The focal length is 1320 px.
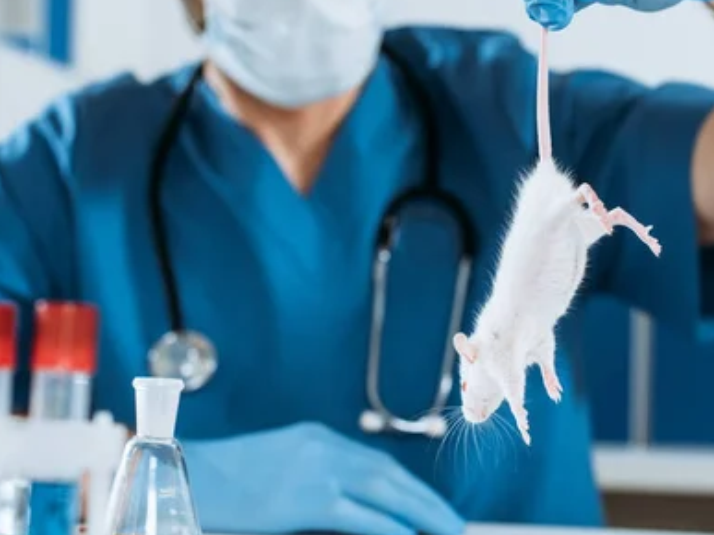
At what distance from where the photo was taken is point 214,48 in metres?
1.21

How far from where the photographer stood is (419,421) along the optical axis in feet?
3.57

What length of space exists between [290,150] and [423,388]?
263 millimetres

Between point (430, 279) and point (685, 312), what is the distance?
22cm

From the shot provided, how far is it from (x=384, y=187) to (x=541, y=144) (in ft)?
1.87

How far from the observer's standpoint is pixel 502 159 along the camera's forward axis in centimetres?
115

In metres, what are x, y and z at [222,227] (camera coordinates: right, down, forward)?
(-0.12, -0.04, 1.18)

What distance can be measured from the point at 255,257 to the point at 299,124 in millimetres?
137

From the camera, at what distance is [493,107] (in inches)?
45.9

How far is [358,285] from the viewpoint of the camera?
115cm

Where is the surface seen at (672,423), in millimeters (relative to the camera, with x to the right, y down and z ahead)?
(468, 231, 1933)

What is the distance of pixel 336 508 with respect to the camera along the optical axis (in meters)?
0.86

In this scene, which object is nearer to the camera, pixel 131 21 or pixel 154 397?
pixel 154 397

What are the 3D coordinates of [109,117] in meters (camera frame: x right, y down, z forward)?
(-0.23, -0.14, 1.26)

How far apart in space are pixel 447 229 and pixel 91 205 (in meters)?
0.33

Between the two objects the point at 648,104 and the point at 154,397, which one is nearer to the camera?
the point at 154,397

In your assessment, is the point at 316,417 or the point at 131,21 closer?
the point at 316,417

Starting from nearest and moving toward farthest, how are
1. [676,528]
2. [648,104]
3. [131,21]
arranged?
[648,104]
[676,528]
[131,21]

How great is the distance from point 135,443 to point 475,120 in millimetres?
619

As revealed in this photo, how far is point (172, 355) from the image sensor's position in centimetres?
111

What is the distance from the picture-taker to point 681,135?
42.7 inches

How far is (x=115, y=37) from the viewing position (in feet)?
7.68

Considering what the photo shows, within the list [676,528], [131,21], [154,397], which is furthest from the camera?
[131,21]
